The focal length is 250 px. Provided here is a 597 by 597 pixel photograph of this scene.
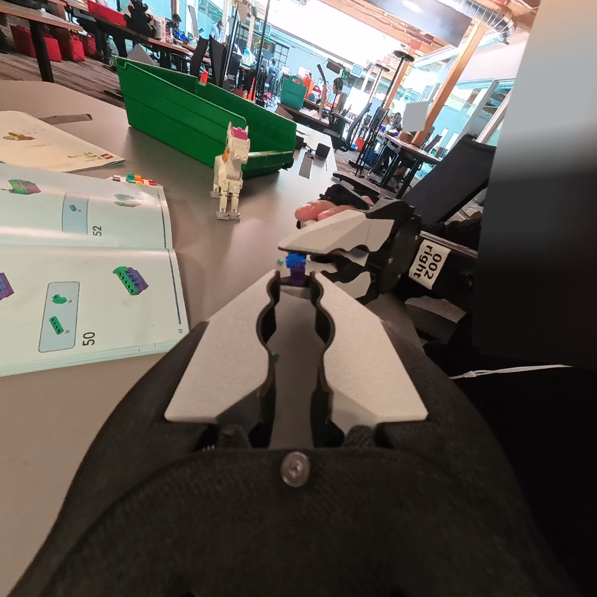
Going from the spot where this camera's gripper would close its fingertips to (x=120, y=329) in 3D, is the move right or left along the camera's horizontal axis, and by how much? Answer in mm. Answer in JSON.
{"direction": "left", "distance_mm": 127}

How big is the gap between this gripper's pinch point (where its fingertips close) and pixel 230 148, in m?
0.232

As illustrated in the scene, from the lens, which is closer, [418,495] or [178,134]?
[418,495]

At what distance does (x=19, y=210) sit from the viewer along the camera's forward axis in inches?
8.22

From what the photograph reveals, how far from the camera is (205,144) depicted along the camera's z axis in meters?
0.458

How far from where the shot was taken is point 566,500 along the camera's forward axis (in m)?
0.158

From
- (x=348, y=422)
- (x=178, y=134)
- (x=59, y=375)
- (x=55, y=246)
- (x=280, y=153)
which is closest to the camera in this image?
(x=348, y=422)

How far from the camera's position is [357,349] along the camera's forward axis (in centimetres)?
8.3

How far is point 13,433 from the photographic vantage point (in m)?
0.126

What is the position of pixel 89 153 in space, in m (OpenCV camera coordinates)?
(-0.300, -0.208, 0.359)

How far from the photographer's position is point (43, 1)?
3.449 meters

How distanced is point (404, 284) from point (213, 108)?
414 millimetres

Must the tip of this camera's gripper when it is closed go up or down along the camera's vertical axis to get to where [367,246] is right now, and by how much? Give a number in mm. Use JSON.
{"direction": "up", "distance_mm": 23}

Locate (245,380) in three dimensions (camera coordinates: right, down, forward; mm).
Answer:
(-15, 24, 72)

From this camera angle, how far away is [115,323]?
0.180 m

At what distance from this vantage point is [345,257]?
8.76 inches

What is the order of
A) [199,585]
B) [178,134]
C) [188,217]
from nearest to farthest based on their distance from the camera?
[199,585], [188,217], [178,134]

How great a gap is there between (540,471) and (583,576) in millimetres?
50

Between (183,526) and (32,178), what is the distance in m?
0.344

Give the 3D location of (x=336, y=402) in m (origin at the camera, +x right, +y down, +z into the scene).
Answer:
(0.011, 0.029, 0.070)

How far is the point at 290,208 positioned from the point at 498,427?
1.366ft

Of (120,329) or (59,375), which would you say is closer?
(59,375)

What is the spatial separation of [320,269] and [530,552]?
7.09 inches

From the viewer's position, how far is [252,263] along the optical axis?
29.9 centimetres

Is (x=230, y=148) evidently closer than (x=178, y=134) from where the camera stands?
Yes

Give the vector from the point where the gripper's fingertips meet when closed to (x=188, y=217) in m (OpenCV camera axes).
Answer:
(-0.143, -0.090, 0.175)

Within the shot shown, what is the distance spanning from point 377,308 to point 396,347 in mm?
244
